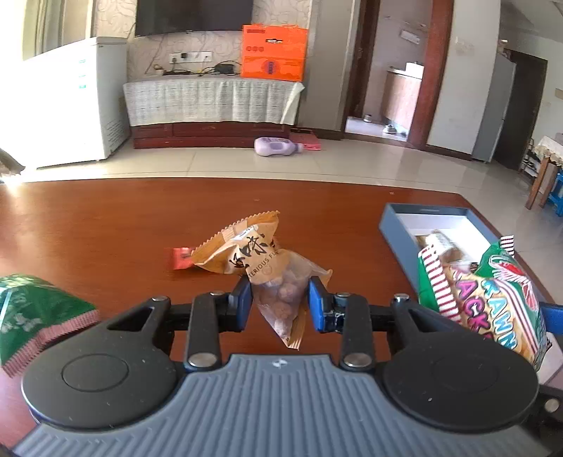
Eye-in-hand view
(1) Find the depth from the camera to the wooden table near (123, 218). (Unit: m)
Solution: The wooden table near (123, 218) sits about 0.312 m away.
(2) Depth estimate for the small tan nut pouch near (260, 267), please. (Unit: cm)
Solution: It's 13.3 cm away.
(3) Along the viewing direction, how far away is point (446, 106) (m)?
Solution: About 2.145 m from the camera.
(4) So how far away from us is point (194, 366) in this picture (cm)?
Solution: 6.2 cm from the camera.
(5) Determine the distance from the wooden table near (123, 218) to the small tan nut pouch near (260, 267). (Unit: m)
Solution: About 0.274 m apart.
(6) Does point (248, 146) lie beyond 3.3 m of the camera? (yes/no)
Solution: no
